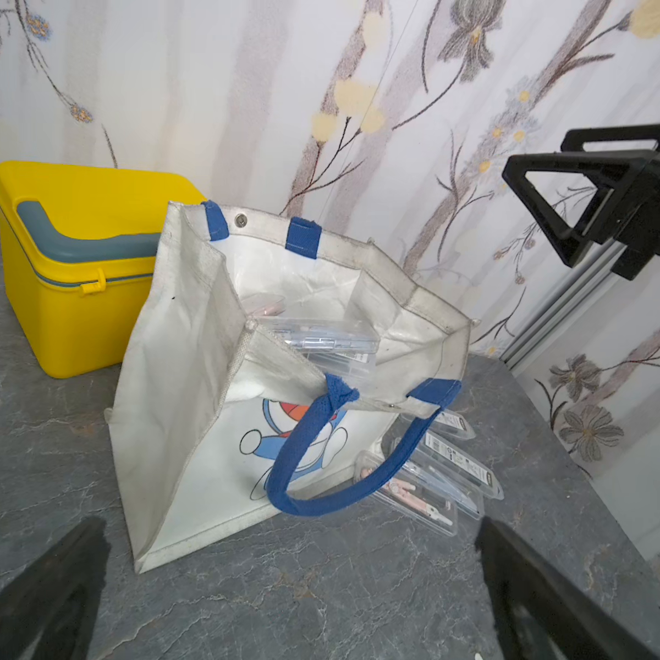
Straight-line range from the fingertips to the canvas bag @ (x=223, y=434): 20.4 cm.
